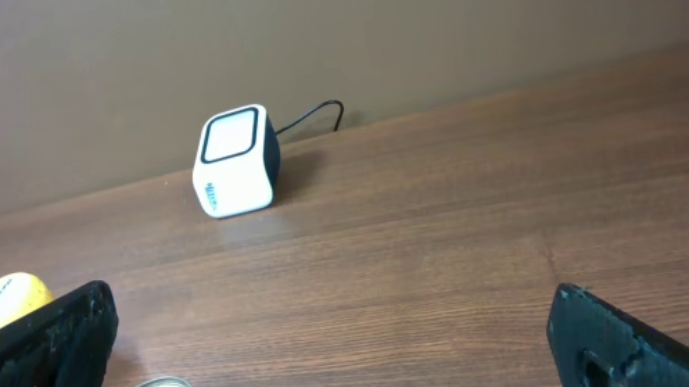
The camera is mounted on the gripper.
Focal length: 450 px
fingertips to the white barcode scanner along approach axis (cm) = 39
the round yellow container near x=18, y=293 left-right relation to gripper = left
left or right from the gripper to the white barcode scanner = left
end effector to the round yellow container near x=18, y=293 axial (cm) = 19
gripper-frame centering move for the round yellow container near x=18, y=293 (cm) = 24 left and 18 down
